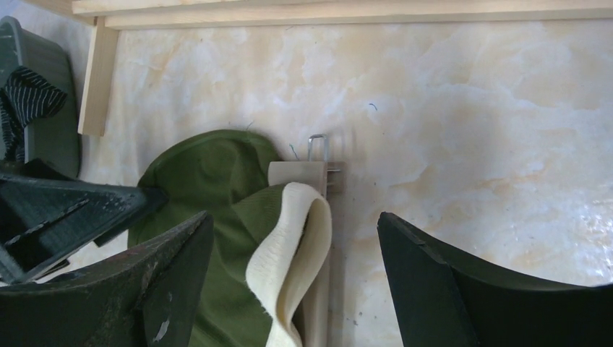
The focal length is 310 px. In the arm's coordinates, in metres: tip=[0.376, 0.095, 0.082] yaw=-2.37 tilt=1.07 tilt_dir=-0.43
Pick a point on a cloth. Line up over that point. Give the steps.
Cloth: pixel (284, 267)
Where the gripper would land: (356, 214)
Error right in the image ≈ -0.022 m
Error up in the image ≈ -0.029 m
Image right, in the arm's axes = (cos(yaw), sin(yaw)) = (cos(-2.37), sin(-2.37)) = (-0.717, -0.697)
Image up, in the arm's axes = (-sin(yaw), cos(yaw)) = (0.697, -0.717)
Move = error right × image right + error up × image up = -0.022 × (-0.717, -0.697) + (-0.029) × (0.697, -0.717) = (-0.004, 0.036) m
Goal = tip + move = (0.376, 0.095) + (-0.004, 0.036) = (0.372, 0.131) m
Length of the move = √((-0.004)² + 0.036²) = 0.036 m
Lined up to begin with (within 0.02 m)? 0.036 ≥ 0.02, so no
